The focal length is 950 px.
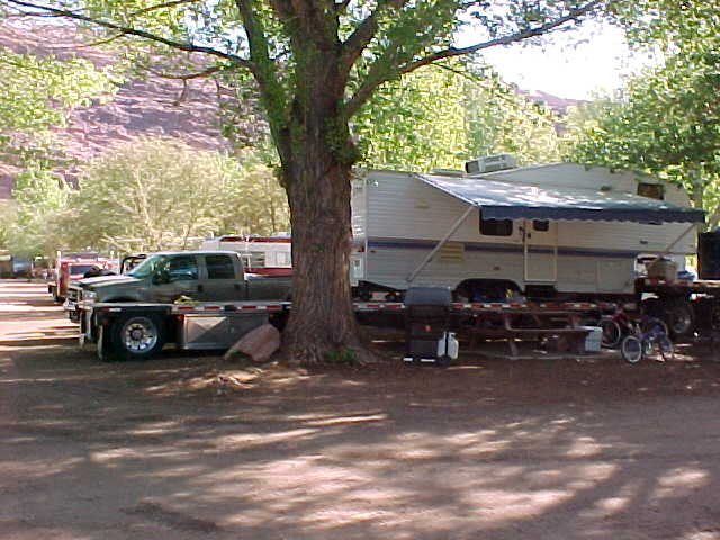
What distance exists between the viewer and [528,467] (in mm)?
7688

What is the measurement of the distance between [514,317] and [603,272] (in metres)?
3.17

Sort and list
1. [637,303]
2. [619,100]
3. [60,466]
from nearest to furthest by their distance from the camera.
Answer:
[60,466] → [637,303] → [619,100]

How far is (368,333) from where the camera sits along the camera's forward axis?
1855cm

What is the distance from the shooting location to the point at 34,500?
6555 millimetres

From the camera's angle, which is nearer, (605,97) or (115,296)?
(115,296)

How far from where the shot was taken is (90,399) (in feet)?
36.7

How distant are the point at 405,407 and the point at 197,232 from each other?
34503 millimetres

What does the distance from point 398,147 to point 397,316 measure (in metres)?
8.12

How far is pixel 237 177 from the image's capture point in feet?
147

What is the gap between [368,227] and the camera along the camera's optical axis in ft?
55.7

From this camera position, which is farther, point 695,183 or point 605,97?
point 605,97

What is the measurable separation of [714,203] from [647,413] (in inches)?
843

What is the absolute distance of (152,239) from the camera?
142 ft

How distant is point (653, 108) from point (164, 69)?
10.5m

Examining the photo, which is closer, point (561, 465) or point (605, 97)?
point (561, 465)

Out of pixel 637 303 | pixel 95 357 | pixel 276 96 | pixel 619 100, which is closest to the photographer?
pixel 276 96

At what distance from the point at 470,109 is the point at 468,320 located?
23.7 m

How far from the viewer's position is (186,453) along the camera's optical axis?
8.20 m

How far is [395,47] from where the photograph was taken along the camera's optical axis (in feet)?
40.2

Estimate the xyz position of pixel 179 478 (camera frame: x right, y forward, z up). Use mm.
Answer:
(-1370, 7242, -1583)

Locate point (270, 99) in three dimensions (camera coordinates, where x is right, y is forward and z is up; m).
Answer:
(-1.21, 12.96, 2.31)

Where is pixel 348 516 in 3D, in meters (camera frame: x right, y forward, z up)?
(-0.08, 6.20, -1.60)
